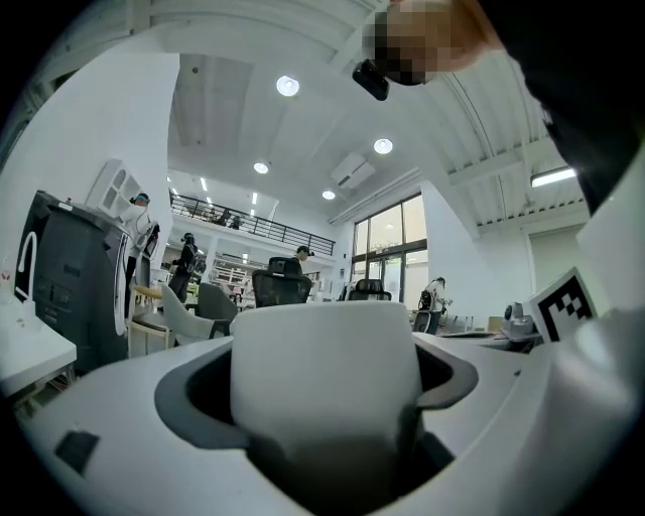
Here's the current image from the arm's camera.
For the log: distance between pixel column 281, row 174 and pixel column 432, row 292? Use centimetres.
656.4 cm
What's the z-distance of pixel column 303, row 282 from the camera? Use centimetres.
119.1 cm
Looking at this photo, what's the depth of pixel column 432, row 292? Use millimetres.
2294 mm
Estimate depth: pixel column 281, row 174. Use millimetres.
5806 mm
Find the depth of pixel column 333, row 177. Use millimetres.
5079 mm
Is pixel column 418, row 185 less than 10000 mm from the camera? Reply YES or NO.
YES
